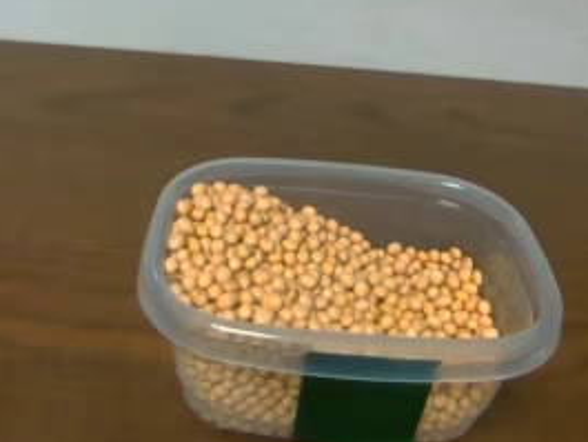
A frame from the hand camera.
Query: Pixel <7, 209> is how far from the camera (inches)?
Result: 15.8 in
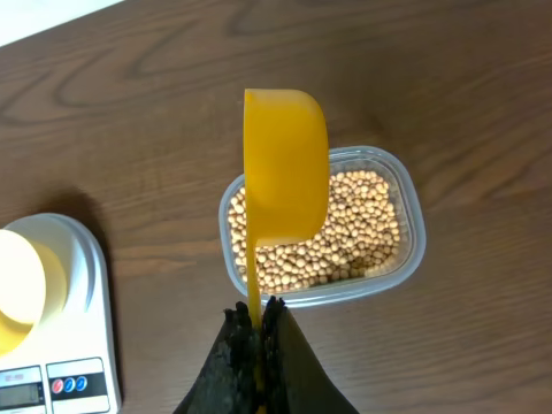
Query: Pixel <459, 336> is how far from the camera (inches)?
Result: 13.5 in
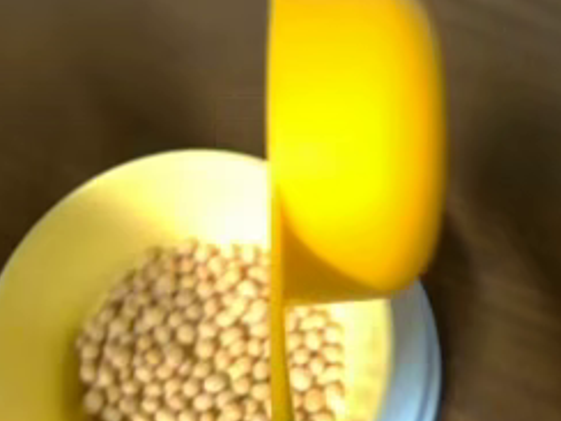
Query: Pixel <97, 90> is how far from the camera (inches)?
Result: 13.9 in
